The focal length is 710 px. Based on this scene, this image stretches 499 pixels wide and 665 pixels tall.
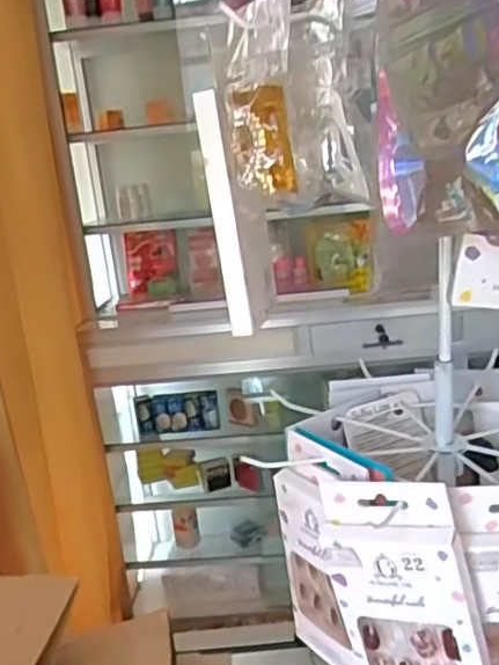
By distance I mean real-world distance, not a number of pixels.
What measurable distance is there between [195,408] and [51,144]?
29.40 inches

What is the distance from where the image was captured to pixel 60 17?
1.885 meters

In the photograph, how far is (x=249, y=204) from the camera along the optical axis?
43.5 centimetres

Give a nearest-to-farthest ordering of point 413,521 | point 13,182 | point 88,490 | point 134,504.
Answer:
point 413,521 → point 13,182 → point 88,490 → point 134,504

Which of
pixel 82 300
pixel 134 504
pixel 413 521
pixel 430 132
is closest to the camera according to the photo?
pixel 430 132

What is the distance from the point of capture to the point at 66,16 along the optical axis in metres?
1.867

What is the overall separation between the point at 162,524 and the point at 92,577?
0.605m

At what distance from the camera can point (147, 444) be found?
203.0cm

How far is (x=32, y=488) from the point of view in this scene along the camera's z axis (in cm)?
145.6

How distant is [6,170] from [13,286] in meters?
0.225

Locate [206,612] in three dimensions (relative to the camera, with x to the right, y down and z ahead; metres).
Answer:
(-0.125, 0.814, 2.006)

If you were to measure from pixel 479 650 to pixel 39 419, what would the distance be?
4.189 ft

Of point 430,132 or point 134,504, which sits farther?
point 134,504

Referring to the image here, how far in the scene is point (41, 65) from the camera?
1737 mm

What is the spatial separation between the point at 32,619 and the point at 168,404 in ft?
4.784

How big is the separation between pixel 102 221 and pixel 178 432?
0.674 m

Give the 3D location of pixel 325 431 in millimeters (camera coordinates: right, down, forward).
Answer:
(47, 61, 435)

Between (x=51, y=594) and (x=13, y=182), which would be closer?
(x=51, y=594)

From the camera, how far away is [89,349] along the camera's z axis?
1807 millimetres

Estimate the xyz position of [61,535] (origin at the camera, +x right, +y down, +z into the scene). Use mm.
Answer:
(-416, 450, 1540)

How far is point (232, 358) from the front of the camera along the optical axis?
186.2 centimetres

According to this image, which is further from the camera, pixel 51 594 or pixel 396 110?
pixel 51 594

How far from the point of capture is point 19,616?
0.460 m
